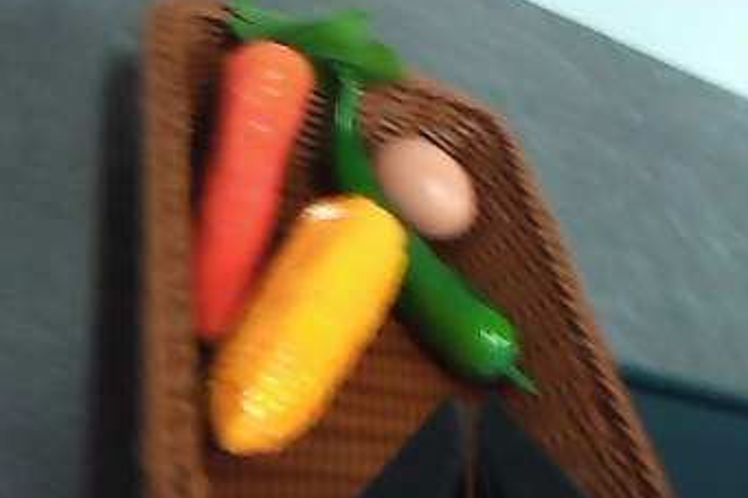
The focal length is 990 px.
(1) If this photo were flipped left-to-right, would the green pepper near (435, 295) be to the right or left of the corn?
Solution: left
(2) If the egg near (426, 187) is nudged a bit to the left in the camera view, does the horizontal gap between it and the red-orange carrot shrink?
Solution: yes
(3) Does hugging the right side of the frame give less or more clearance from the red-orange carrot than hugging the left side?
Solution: more
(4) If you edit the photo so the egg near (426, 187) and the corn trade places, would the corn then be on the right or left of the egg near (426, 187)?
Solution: right
